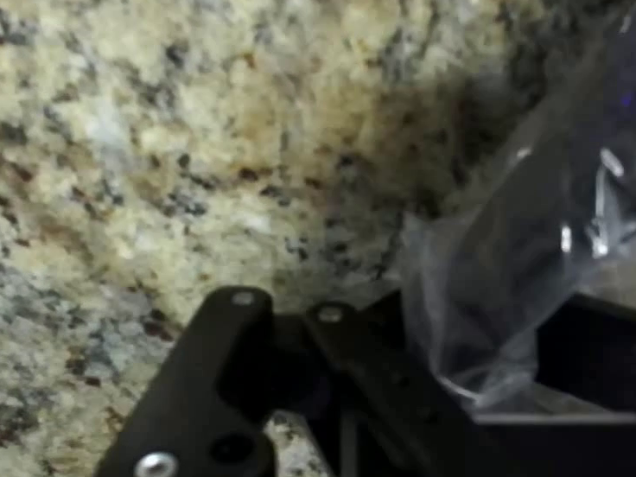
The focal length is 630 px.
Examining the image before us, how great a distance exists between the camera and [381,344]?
0.360 ft

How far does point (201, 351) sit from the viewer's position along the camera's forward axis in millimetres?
113

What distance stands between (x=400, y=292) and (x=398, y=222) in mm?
19

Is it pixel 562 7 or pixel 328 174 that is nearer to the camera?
pixel 562 7

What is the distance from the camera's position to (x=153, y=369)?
0.178 metres

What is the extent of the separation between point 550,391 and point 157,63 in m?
0.104

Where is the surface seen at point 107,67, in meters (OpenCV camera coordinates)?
(-0.043, -0.035, 0.132)

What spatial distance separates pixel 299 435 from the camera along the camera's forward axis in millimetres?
125

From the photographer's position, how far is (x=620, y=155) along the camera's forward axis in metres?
0.108

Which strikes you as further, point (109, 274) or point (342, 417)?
point (109, 274)

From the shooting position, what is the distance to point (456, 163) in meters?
0.139

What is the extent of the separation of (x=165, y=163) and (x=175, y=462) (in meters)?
0.074

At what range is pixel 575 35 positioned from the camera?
12.3 cm

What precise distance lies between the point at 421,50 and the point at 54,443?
0.157 m

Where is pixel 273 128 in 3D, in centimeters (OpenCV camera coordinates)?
(-1.0, -2.4, 13.7)

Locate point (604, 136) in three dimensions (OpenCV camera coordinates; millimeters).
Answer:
(51, -18, 109)

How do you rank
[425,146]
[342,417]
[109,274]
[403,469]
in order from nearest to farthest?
[403,469] → [342,417] → [425,146] → [109,274]

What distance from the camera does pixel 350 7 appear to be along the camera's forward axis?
0.401 feet

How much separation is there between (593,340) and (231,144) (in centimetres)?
8.4

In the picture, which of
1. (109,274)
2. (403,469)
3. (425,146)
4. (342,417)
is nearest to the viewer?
(403,469)

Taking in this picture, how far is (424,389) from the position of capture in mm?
95

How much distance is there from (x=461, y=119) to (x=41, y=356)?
0.417 feet

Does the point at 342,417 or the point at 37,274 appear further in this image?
the point at 37,274
